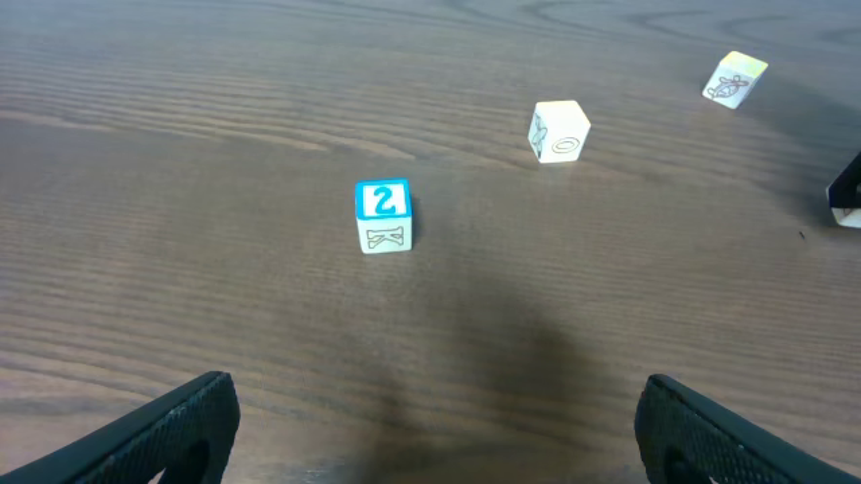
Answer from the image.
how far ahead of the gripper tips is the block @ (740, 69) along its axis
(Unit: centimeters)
About 30 centimeters.
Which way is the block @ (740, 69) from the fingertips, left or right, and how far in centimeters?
24 centimeters right.
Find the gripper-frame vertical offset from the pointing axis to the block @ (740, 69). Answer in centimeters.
4 centimeters up.
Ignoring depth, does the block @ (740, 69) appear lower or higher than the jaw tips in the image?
Higher.
